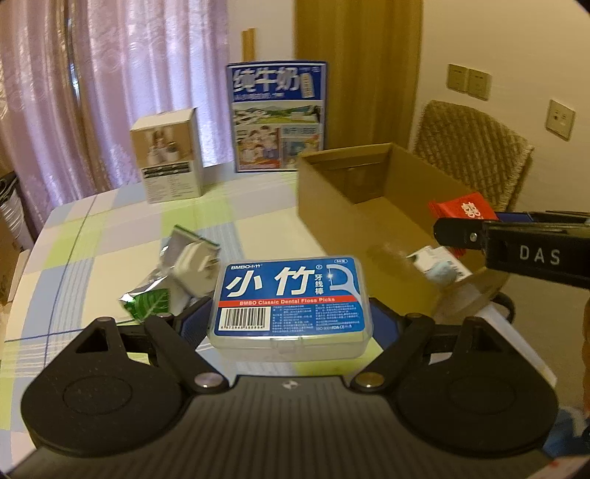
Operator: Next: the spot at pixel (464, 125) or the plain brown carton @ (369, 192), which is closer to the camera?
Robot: Looks like the plain brown carton @ (369, 192).
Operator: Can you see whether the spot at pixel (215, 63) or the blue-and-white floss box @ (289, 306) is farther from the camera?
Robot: Probably the spot at pixel (215, 63).
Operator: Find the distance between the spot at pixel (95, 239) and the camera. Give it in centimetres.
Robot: That's 47.3 centimetres.
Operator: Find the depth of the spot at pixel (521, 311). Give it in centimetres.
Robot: It's about 65.9 centimetres away.
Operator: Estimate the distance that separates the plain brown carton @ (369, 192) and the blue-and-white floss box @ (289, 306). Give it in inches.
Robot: The distance is about 18.7 inches.
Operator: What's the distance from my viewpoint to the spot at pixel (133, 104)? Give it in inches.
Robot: I'd say 45.9 inches.
